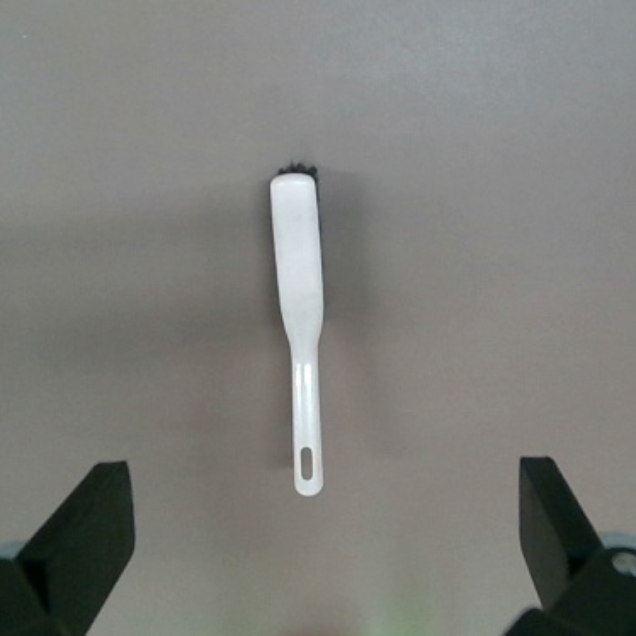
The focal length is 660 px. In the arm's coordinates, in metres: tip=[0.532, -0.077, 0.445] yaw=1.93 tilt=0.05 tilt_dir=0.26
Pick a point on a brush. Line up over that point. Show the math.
Brush: pixel (295, 218)
Where the gripper would land: (355, 216)
Gap right in the image: about -0.050 m
Gap up in the image: about 0.005 m
Image right, in the arm's axes = (cos(yaw), sin(yaw)) = (cos(1.93), sin(1.93)) = (-0.352, 0.936)
Image up, in the arm's axes = (-sin(yaw), cos(yaw)) = (-0.936, -0.352)
Move = gap right * image right + gap up * image up = -0.050 * (-0.352, 0.936) + 0.005 * (-0.936, -0.352) = (0.013, -0.049) m
New position = tip + move = (0.532, -0.077) + (0.013, -0.049) = (0.545, -0.126) m
Distance to move = sqrt(0.013^2 + (-0.049)^2) = 0.051 m
Lined up before moving (within 0.02 m)? 0.051 >= 0.02, so no
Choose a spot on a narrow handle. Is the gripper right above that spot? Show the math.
Narrow handle: pixel (306, 385)
Where the gripper would land: (355, 216)
Gap right in the image: about -0.047 m
Gap up in the image: about -0.150 m
Image right, in the arm's axes = (cos(yaw), sin(yaw)) = (cos(1.93), sin(1.93)) = (-0.352, 0.936)
Image up, in the arm's axes = (-sin(yaw), cos(yaw)) = (-0.936, -0.352)
Move = gap right * image right + gap up * image up = -0.047 * (-0.352, 0.936) + (-0.150) * (-0.936, -0.352) = (0.157, 0.009) m
New position = tip + move = (0.532, -0.077) + (0.157, 0.009) = (0.689, -0.068) m
Distance to move = sqrt(0.157^2 + 0.009^2) = 0.157 m
Lined up (within 0.02 m)? 0.157 >= 0.02, so no
